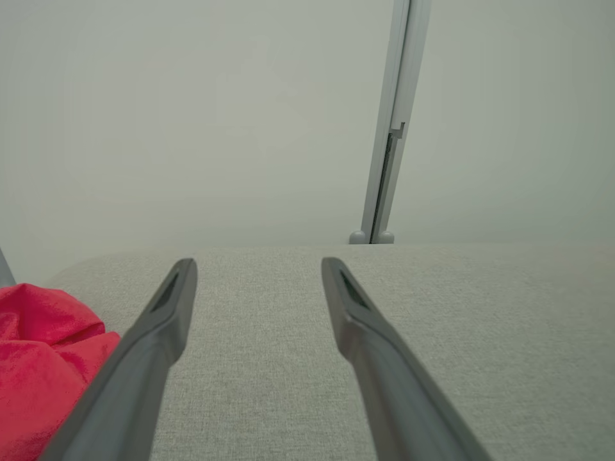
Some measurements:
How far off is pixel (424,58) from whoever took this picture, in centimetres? I'd estimate 67.4 cm.
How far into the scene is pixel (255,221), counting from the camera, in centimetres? It's roughly 78.0 cm from the lens.
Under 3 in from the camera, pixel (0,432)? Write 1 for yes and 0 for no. 0
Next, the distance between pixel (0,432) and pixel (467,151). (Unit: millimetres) About 876 mm.
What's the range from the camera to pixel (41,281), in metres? That's 0.768 m.
